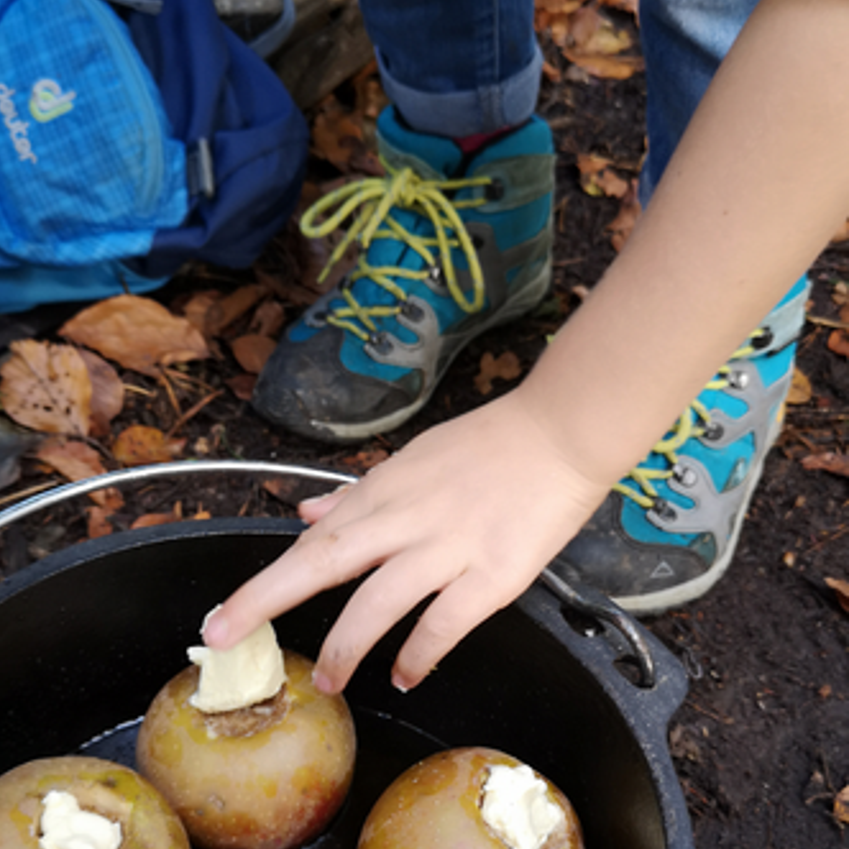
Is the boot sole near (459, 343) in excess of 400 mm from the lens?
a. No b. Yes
b. Yes
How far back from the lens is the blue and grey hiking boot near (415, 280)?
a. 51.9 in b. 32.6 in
b. 32.6 in
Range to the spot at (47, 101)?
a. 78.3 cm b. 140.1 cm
a. 78.3 cm
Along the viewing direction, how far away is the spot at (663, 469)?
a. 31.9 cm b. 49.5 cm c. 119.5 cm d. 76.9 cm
d. 76.9 cm
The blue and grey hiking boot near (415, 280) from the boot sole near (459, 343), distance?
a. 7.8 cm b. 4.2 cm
b. 4.2 cm
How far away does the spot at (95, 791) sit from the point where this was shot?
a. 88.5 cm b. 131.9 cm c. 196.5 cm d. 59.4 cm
d. 59.4 cm
